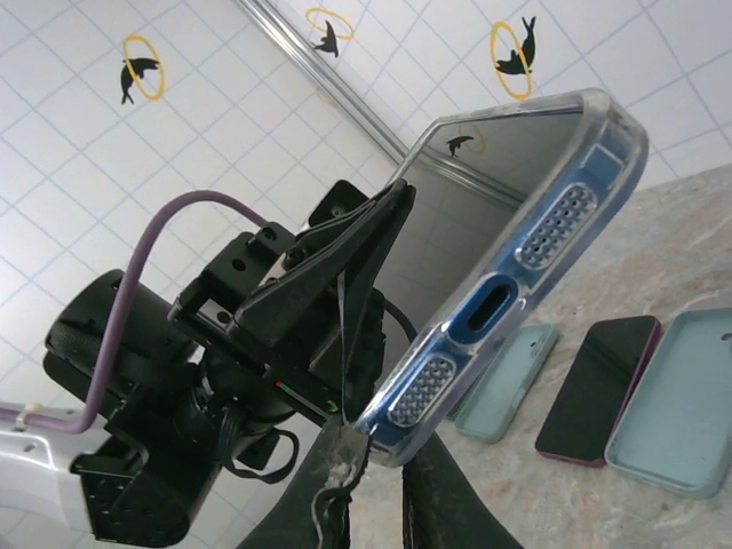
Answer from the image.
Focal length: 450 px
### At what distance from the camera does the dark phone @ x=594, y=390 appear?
Roughly 38.0 cm

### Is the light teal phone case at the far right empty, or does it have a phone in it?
empty

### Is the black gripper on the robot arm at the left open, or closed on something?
The gripper is closed on the blue phone in a clear case.

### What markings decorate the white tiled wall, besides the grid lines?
black animal silhouettes with yellow rings

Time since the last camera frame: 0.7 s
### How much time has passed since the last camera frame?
It has been 0.7 s since the last camera frame.

